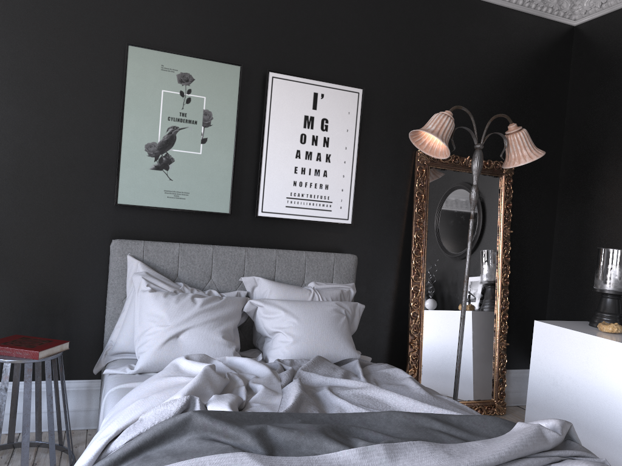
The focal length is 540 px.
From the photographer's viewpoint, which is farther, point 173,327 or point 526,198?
point 526,198

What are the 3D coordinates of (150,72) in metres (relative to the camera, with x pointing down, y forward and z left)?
(-1.15, 3.62, 1.08)

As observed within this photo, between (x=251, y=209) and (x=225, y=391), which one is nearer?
(x=225, y=391)

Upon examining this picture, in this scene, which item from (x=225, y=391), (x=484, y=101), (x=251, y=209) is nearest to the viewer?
(x=225, y=391)

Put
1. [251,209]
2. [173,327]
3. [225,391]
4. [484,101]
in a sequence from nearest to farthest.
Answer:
[225,391], [173,327], [251,209], [484,101]

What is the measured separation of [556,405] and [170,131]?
11.3ft

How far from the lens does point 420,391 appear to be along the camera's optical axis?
2.72m

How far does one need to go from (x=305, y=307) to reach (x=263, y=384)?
97 centimetres

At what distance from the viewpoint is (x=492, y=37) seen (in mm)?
4645

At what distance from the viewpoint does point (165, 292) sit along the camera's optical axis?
10.8ft

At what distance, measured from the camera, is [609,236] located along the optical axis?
14.7 ft

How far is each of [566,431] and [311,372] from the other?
47.7 inches

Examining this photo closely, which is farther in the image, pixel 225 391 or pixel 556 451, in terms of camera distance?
pixel 225 391

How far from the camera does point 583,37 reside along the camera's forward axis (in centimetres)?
486

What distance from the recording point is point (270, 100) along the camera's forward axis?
12.9 ft

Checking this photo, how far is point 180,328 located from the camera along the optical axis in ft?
10.2

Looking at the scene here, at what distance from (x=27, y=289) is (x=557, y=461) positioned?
3.16 metres

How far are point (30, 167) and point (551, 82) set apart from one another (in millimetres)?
4354

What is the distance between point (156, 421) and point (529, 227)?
3.93 metres

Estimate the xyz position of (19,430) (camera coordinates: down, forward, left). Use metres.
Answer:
(1.21, 3.48, 1.88)

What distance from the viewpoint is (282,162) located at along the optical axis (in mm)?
3989

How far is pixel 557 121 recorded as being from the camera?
495cm

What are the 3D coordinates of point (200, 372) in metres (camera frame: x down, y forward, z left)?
(0.56, 2.35, 0.48)
